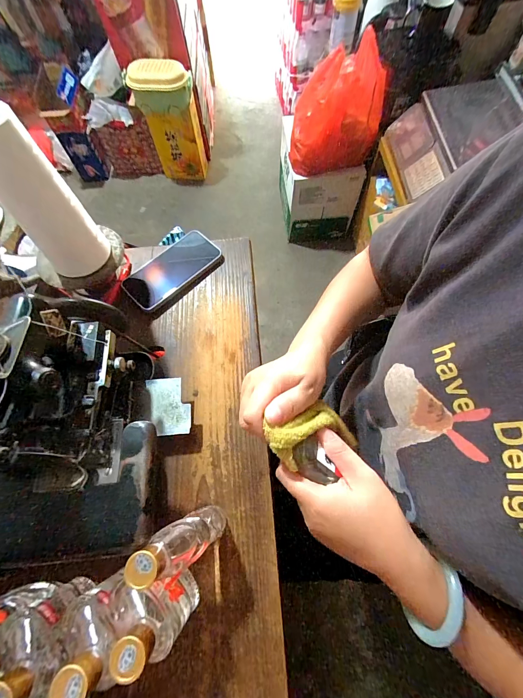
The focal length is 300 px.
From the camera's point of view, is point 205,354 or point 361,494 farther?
point 205,354

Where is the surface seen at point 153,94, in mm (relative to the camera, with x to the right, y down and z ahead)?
(-433, -1025, 1221)

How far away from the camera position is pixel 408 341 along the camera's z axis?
28.8 cm

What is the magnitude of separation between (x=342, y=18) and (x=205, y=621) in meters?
1.838

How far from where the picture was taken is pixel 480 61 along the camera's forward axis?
41.33 inches

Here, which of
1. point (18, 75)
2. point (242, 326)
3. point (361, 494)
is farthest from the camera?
point (18, 75)

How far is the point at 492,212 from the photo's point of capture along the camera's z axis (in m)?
0.236

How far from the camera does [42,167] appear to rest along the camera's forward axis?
293 mm

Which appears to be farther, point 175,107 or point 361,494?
point 175,107

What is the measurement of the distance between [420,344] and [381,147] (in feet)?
3.464

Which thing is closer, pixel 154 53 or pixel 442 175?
pixel 442 175

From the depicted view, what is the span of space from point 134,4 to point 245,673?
1.761 metres

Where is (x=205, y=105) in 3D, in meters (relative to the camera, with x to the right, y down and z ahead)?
(-0.292, -1.275, 1.589)

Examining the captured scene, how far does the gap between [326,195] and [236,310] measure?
102.0 centimetres

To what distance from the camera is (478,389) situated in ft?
0.768

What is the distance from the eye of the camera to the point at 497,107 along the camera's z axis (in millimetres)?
1141

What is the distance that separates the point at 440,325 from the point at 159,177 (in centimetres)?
181.9

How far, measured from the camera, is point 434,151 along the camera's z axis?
883 mm

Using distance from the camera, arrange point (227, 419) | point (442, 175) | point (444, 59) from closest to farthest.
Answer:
point (227, 419) < point (442, 175) < point (444, 59)

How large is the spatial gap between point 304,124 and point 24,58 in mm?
1509

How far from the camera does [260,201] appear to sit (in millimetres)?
1700

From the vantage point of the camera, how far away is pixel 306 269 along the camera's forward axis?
1437 millimetres

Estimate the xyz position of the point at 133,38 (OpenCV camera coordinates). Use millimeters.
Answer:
(-480, -1164, 1137)
